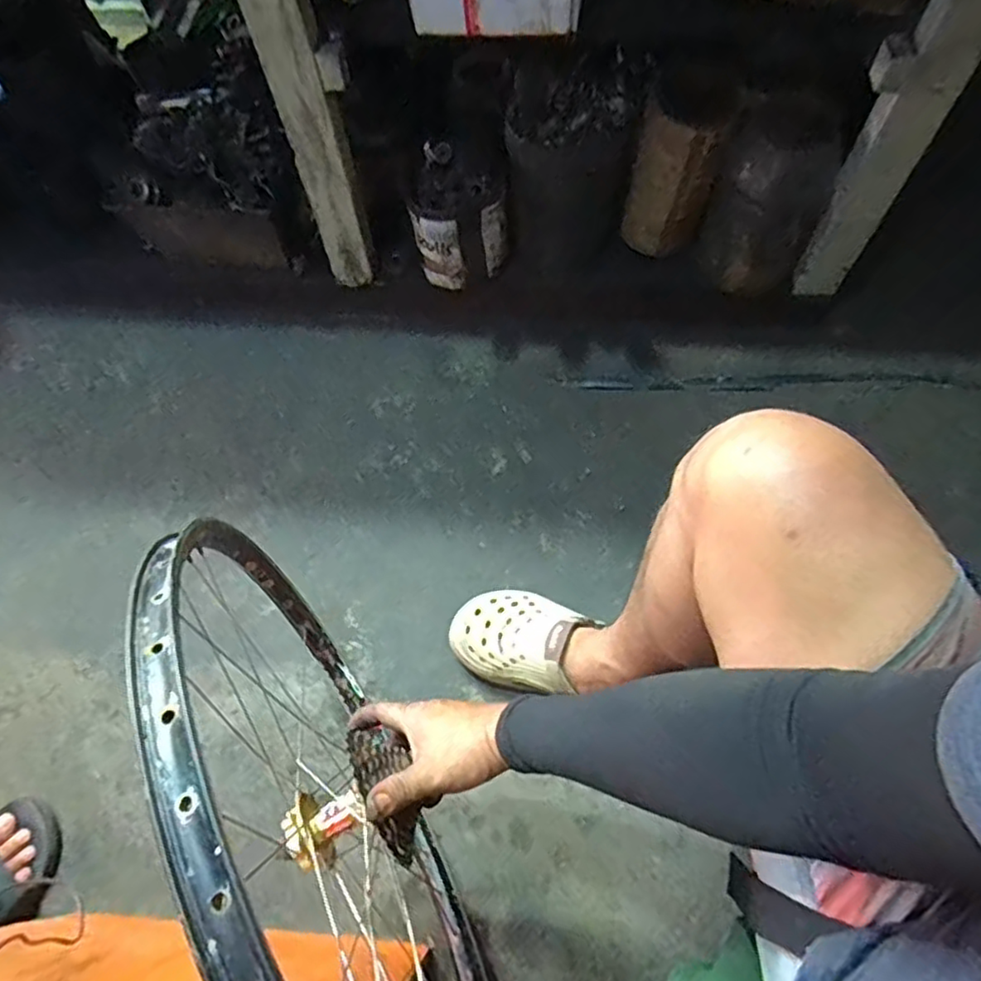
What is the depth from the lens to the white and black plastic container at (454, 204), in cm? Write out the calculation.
Edges: (453, 137), (461, 290)
Physical size across the line of sight: about 23.1 cm
Size in the image = sqrt((461 - 453)^2 + (290 - 137)^2) = 153 px
Focal length: about 650 px
Depth = focal length * physical size / size in the image = 650 * 23.1 / 153 = 98.1 cm
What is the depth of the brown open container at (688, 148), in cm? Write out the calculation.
Edges: (708, 62), (644, 256)
Physical size across the line of sight: about 29.9 cm
Size in the image = sqrt((708 - 644)^2 + (256 - 62)^2) = 204 px
Depth = focal length * physical size / size in the image = 650 * 29.9 / 204 = 95.3 cm
